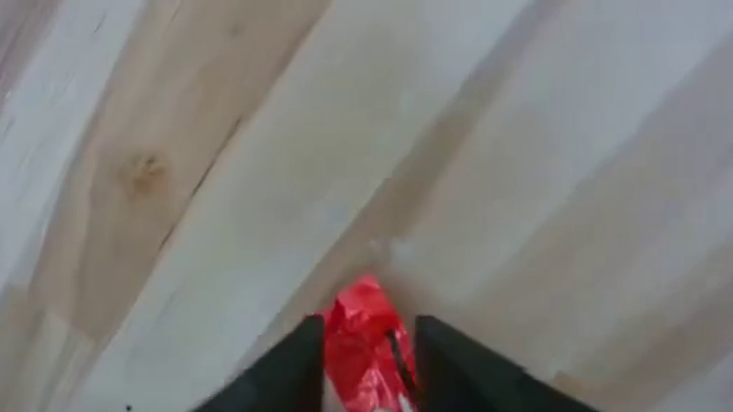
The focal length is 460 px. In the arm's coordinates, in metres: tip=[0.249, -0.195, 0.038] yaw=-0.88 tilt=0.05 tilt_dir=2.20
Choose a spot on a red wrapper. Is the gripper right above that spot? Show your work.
Red wrapper: pixel (363, 320)
Spot straight below the gripper: (367, 264)
Offset right in the picture ≈ -0.002 m
Offset up in the picture ≈ -0.010 m
Picture right, in the arm's axes = (cos(yaw), sin(yaw)) = (cos(-0.88), sin(-0.88)) = (0.637, -0.771)
Picture up, in the arm's axes = (-sin(yaw), cos(yaw)) = (0.771, 0.637)
Move = offset right × picture right + offset up × picture up = -0.002 × (0.637, -0.771) + (-0.010) × (0.771, 0.637) = (-0.009, -0.005) m
New position = tip + move = (0.249, -0.195) + (-0.009, -0.005) = (0.240, -0.200) m
Distance to move = √((-0.009)² + (-0.005)²) = 0.010 m
Lined up (within 0.02 m)? 0.010 < 0.02, so yes
